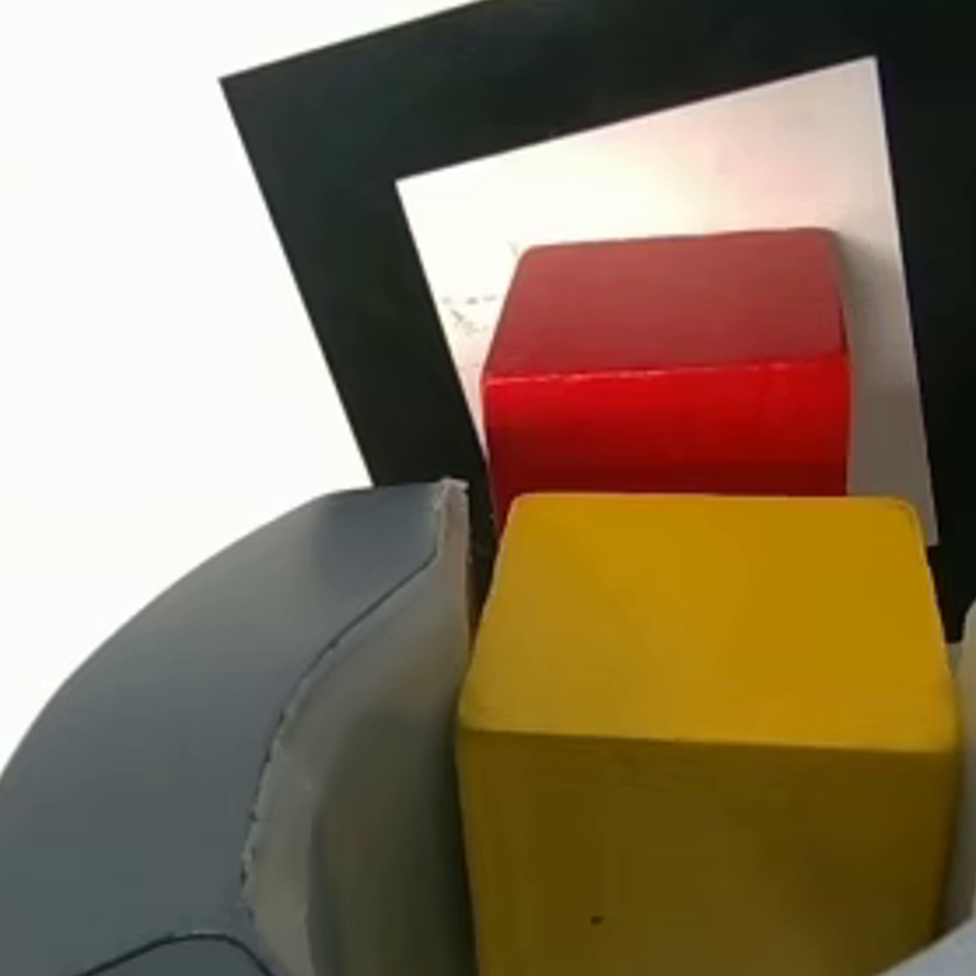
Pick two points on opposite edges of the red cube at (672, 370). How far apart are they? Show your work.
Real size ≈ 3.9 cm
Edges: (479, 387), (849, 356)
Apparent size = √((849 - 479)² + (387 - 356)²) = 371 px
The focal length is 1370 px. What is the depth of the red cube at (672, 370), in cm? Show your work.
Distance from the camera = focal length × real size / apparent size = 1370 × 3.9 / 371 = 14.4 cm
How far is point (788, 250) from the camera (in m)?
0.169
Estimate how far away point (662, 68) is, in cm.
16.5
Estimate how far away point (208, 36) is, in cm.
17.1
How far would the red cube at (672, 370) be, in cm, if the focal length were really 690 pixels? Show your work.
Distance from the camera = focal length × real size / apparent size = 690 × 3.9 / 371 = 7.3 cm
